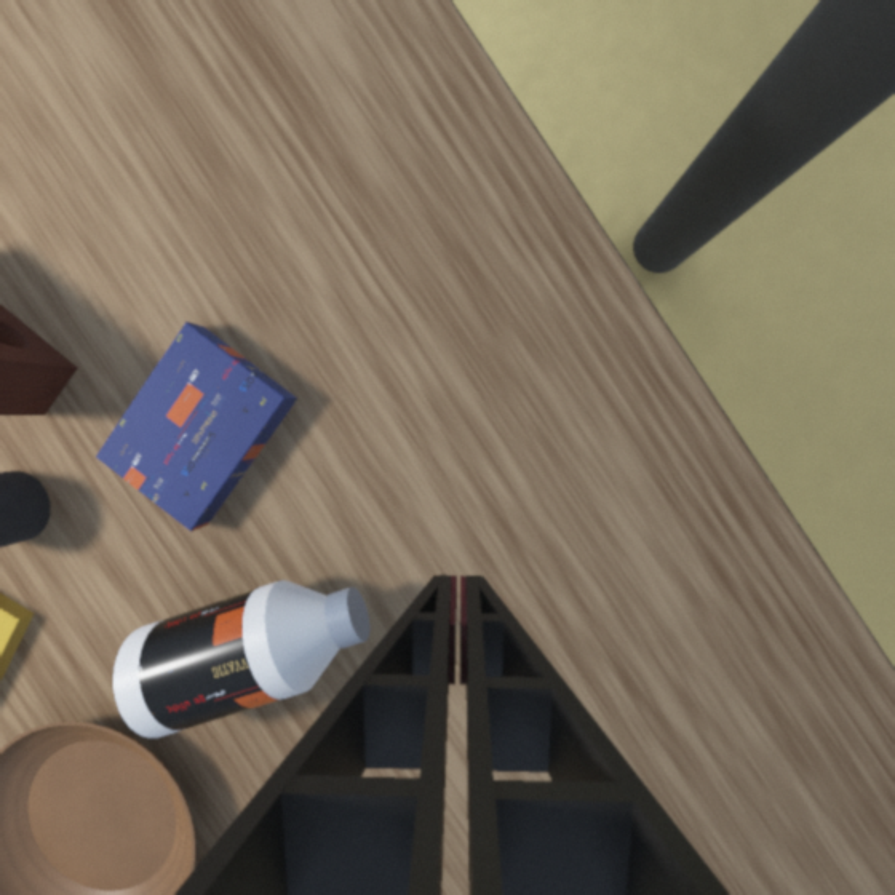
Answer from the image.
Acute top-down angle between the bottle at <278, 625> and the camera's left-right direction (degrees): 20°
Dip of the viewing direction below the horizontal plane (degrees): 84°
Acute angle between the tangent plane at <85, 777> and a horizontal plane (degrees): 0°
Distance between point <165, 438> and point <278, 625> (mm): 129 mm
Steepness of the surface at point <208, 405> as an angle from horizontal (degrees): 0°
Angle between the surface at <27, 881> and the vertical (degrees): 53°
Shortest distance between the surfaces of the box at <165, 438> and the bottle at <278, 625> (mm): 43 mm
